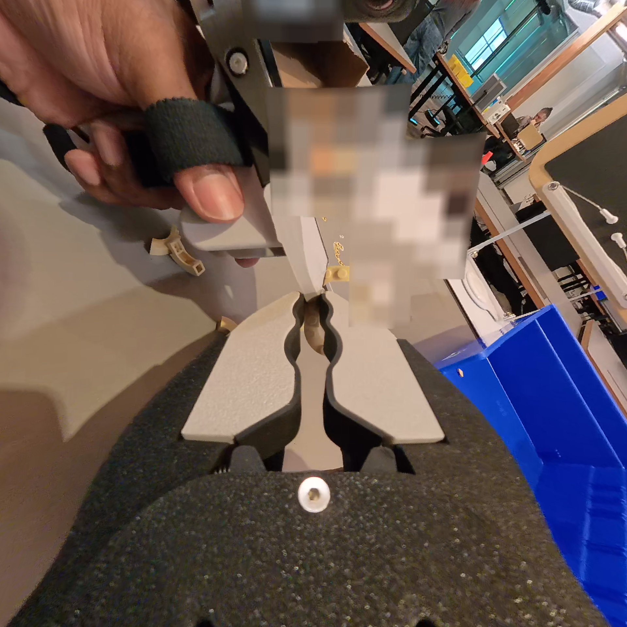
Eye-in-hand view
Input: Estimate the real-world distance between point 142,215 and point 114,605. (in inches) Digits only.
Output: 7.9
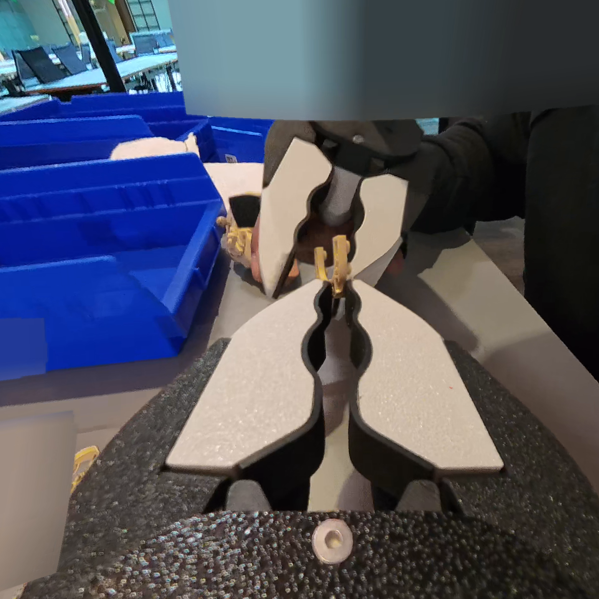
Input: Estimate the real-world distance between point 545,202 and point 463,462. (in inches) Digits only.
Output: 10.8
